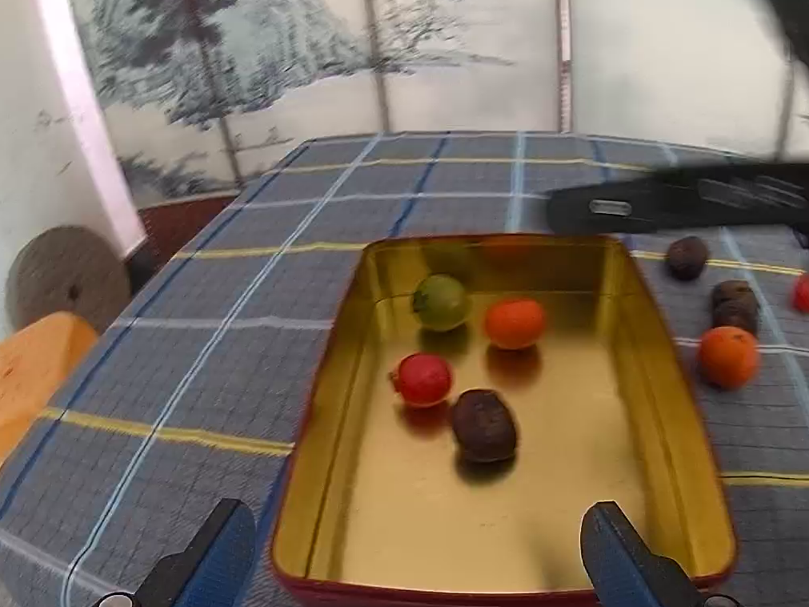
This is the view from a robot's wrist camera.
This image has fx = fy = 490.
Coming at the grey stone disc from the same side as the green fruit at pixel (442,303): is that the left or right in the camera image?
right

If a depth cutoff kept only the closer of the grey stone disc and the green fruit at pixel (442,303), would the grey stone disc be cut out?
yes

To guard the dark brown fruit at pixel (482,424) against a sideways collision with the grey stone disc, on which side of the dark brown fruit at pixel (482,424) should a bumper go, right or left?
left

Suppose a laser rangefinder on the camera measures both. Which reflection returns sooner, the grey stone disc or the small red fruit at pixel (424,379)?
the small red fruit

